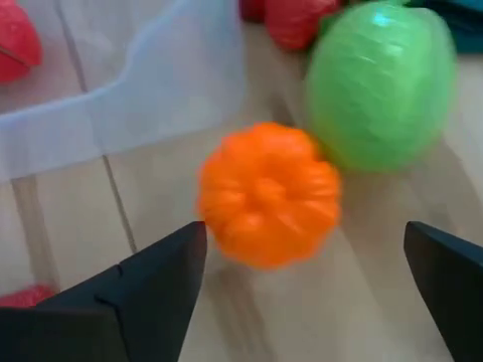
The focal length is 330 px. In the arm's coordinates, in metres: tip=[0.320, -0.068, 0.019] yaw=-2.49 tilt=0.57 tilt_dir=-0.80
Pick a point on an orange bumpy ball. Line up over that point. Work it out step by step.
Orange bumpy ball: pixel (269, 197)
Where the gripper would land: (316, 236)
Offset right in the image ≈ -0.015 m
Offset up in the image ≈ 0.012 m
Image right, in the arm's axes = (cos(yaw), sin(yaw)) = (cos(-2.49), sin(-2.49)) = (-0.795, -0.606)
Image up, in the arm's axes = (-sin(yaw), cos(yaw)) = (0.606, -0.795)
Move = offset right × image right + offset up × image up = -0.015 × (-0.795, -0.606) + 0.012 × (0.606, -0.795) = (0.019, 0.000) m
Target = tip + move = (0.320, -0.068) + (0.019, 0.000) = (0.339, -0.068) m
Length of the move = √(0.019² + 0.000²) = 0.019 m
Lined up already (within 0.02 m)? 0.019 < 0.02, so yes
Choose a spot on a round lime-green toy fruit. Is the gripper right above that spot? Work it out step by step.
Round lime-green toy fruit: pixel (382, 66)
Where the gripper would land: (316, 236)
Offset right in the image ≈ 0.021 m
Offset up in the image ≈ 0.053 m
Image right, in the arm's axes = (cos(yaw), sin(yaw)) = (cos(-2.49), sin(-2.49)) = (-0.795, -0.606)
Image up, in the arm's axes = (-sin(yaw), cos(yaw)) = (0.606, -0.795)
Move = offset right × image right + offset up × image up = 0.021 × (-0.795, -0.606) + 0.053 × (0.606, -0.795) = (0.015, -0.055) m
Target = tip + move = (0.320, -0.068) + (0.015, -0.055) = (0.335, -0.123) m
Length of the move = √(0.015² + (-0.055)²) = 0.057 m
Lined up (within 0.02 m)? 0.057 ≥ 0.02, so no
